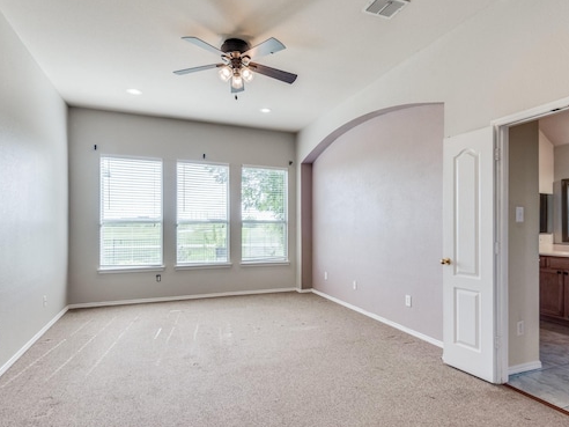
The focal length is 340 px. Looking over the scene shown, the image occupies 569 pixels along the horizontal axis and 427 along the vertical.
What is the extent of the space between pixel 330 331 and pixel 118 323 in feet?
8.99

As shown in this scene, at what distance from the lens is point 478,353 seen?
273cm

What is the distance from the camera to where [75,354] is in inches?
131

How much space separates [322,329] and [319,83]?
121 inches

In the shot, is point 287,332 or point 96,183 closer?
point 287,332

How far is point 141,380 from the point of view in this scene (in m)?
2.78

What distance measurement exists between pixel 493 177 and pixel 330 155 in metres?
3.32

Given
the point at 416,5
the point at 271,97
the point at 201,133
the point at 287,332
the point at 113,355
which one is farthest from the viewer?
the point at 201,133

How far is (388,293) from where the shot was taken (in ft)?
14.2

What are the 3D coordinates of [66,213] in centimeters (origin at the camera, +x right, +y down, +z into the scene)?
(-323, 1, 506)

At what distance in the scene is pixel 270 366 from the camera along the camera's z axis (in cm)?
303

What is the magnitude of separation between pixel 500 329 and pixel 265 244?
4284mm

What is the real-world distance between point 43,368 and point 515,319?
4.19m

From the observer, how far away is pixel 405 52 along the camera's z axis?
3463 millimetres

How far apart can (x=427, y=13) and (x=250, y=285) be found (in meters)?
4.84

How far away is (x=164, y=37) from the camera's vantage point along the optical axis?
325cm

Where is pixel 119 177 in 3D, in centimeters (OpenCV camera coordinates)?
(-265, -57, 549)

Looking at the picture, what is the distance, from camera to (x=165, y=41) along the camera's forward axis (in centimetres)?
331

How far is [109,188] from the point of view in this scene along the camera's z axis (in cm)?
542

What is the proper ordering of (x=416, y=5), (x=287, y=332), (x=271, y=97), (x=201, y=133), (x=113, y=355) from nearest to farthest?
(x=416, y=5) < (x=113, y=355) < (x=287, y=332) < (x=271, y=97) < (x=201, y=133)

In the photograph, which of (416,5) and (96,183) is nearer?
(416,5)

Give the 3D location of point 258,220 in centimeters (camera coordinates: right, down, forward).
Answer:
(-48, 14, 633)

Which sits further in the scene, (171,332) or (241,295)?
(241,295)
